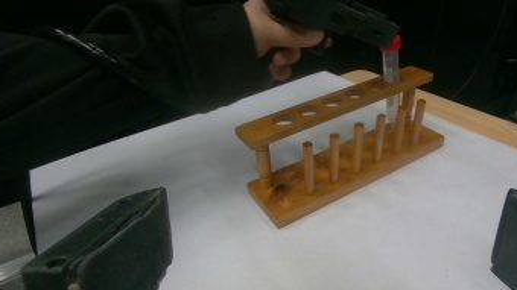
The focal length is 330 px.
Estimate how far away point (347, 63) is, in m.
1.566
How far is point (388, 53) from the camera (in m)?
0.352
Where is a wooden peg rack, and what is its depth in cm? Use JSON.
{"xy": [292, 190], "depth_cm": 34.4}
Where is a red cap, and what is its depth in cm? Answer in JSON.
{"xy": [396, 46], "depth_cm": 34.7}
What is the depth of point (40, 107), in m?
0.253
